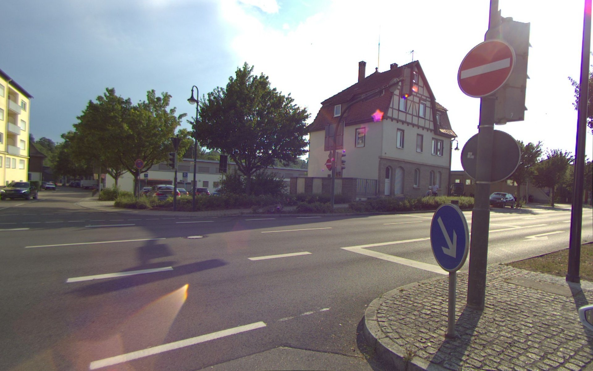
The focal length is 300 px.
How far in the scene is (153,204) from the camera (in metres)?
19.1

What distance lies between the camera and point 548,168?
39.7 meters

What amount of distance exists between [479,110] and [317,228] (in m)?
7.88

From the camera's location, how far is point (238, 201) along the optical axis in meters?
22.0

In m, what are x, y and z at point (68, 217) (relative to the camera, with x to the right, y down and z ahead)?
(-9.21, 1.15, 12.15)

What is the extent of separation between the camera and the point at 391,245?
7858 millimetres

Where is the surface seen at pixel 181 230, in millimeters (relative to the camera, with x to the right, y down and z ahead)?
(-3746, 1321, 9731)

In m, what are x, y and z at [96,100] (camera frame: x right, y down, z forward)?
(-12.48, -5.15, 18.78)

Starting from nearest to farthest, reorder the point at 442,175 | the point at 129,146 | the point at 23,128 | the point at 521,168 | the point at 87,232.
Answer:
the point at 87,232, the point at 129,146, the point at 442,175, the point at 521,168, the point at 23,128

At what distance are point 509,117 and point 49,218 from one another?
48.9 feet

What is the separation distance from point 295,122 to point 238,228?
1142 centimetres

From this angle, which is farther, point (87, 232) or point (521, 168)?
point (521, 168)

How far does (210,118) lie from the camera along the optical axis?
18363 millimetres

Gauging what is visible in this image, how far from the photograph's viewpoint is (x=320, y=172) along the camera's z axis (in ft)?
96.6

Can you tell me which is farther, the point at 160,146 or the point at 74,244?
the point at 160,146

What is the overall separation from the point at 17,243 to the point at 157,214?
23.6 feet

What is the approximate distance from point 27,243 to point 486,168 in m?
9.39

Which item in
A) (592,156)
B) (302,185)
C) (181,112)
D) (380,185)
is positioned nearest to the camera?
(181,112)

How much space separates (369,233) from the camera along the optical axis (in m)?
9.87

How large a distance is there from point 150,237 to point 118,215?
6.40m

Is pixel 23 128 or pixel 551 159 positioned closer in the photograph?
pixel 551 159

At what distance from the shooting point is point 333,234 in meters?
9.51

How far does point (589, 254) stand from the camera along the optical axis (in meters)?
6.77
